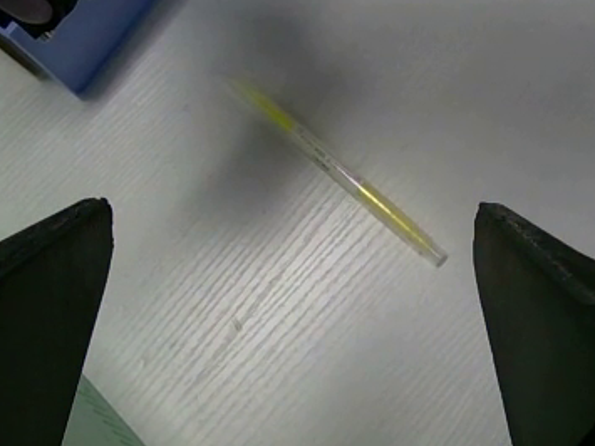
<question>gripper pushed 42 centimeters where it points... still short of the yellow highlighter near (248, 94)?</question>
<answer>No.</answer>
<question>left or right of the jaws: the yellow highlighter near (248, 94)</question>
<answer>The side of the gripper that the yellow highlighter near (248, 94) is on is the left.</answer>
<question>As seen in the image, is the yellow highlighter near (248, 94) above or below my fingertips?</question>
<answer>In the image, the yellow highlighter near (248, 94) is above the fingertips.</answer>
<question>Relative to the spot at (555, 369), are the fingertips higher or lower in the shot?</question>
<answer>In the shot, the fingertips appear higher than the spot at (555, 369).</answer>
